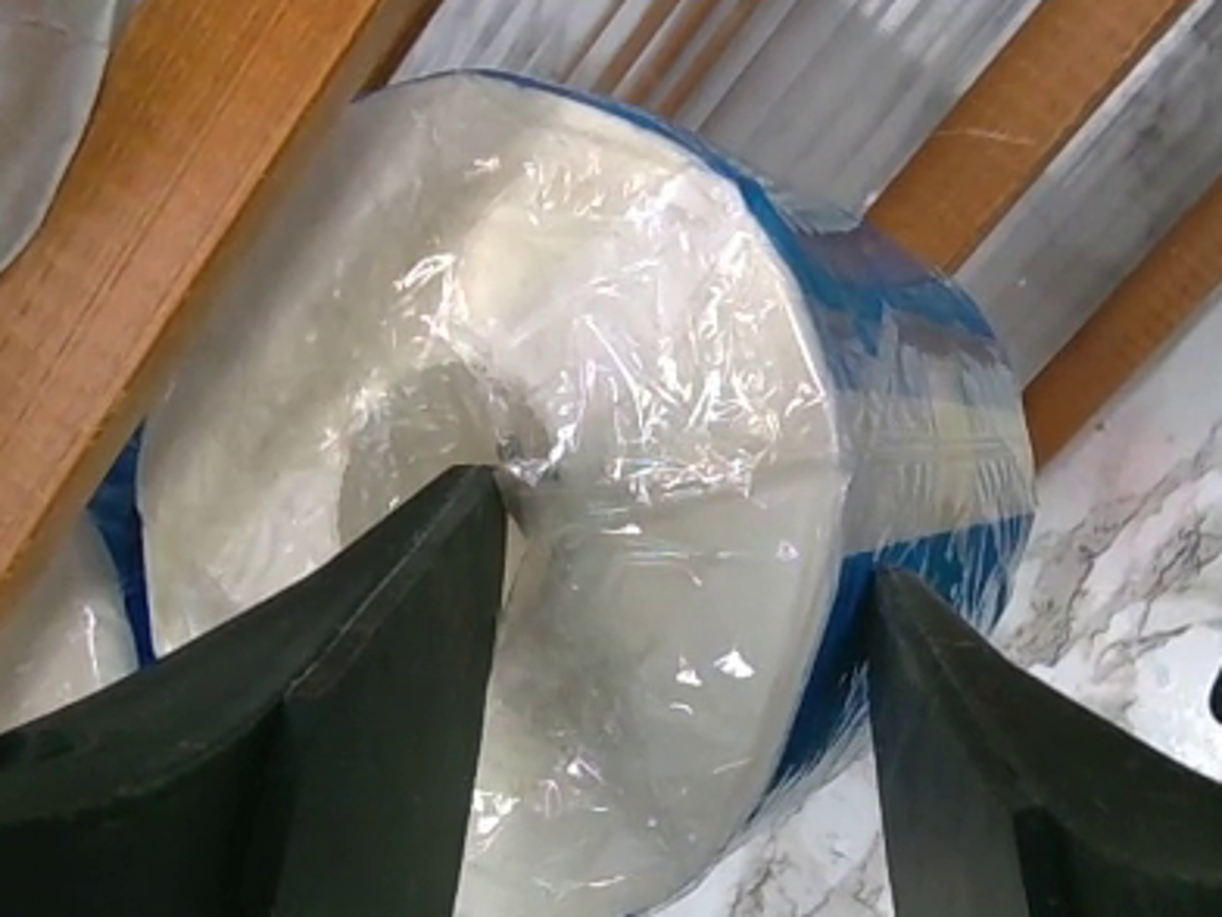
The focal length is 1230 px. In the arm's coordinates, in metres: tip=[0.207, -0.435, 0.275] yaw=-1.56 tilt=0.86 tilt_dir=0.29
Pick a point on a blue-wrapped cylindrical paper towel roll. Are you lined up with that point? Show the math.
Blue-wrapped cylindrical paper towel roll: at (731, 403)
Spot straight below the gripper: (682, 596)
Error right in the picture: about 0.010 m
Error up in the picture: about 0.024 m
Picture right, in the arm's axes = (cos(yaw), sin(yaw)) = (cos(-1.56), sin(-1.56)) = (0.011, -1.000)
Picture up, in the arm's axes = (-sin(yaw), cos(yaw)) = (1.000, 0.011)
Move = error right * picture right + error up * picture up = 0.010 * (0.011, -1.000) + 0.024 * (1.000, 0.011) = (0.024, -0.010) m
New position = tip + move = (0.207, -0.435) + (0.024, -0.010) = (0.231, -0.445) m
Distance to move = sqrt(0.024^2 + (-0.010)^2) = 0.026 m
Lined up (within 0.02 m)? 0.026 >= 0.02, so no
